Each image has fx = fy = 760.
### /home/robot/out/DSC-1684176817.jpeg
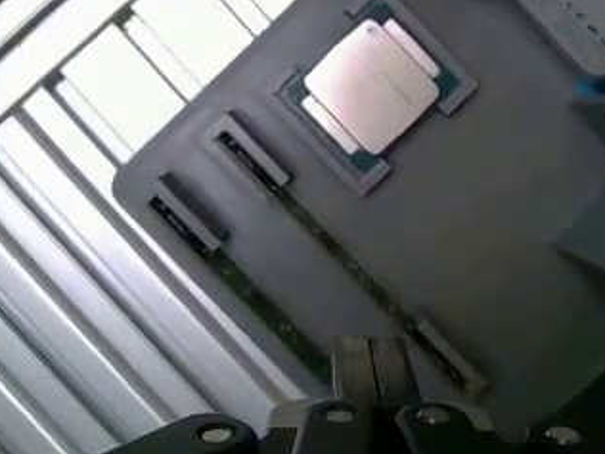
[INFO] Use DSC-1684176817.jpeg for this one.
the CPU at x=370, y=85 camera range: 11.3 inches
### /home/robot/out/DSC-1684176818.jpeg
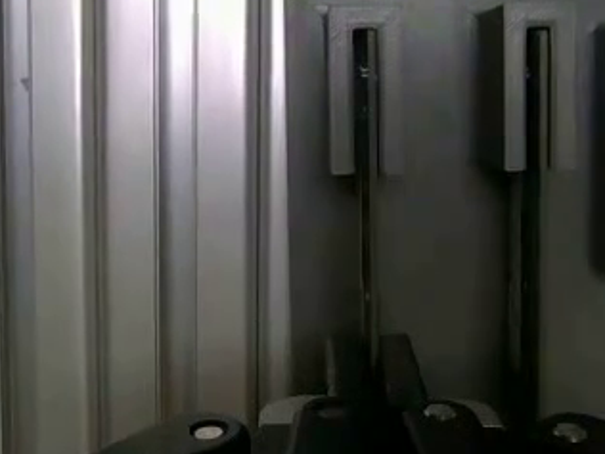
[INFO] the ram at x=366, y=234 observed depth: 6.9 inches
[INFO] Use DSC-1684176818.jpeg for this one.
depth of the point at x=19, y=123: 7.2 inches
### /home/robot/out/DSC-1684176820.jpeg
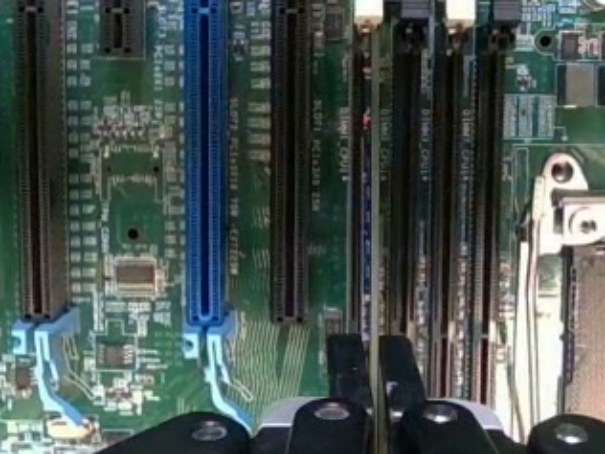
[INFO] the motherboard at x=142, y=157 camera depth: 7.4 inches
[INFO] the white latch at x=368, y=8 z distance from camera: 6.4 inches
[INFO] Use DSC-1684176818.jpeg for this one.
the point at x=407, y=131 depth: 6.9 inches
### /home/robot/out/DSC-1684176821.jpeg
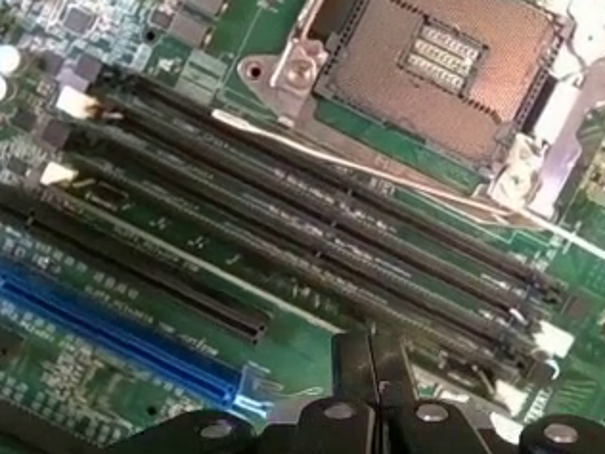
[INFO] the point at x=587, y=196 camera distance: 8.7 inches
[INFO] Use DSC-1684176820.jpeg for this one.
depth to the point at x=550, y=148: 7.3 inches
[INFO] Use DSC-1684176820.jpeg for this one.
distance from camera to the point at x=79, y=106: 7.3 inches
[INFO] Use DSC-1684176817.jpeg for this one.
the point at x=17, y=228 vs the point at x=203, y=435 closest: the point at x=203, y=435
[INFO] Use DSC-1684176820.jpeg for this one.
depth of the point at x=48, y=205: 7.2 inches
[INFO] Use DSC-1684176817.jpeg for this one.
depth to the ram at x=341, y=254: 12.2 inches
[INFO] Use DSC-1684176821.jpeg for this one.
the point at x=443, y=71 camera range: 8.5 inches
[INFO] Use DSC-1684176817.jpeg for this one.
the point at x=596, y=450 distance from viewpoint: 4.1 inches
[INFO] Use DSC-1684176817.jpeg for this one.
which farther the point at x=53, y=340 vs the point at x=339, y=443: the point at x=53, y=340
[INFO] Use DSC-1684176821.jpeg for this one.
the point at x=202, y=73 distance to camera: 8.6 inches
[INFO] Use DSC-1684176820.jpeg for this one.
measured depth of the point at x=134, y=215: 7.5 inches
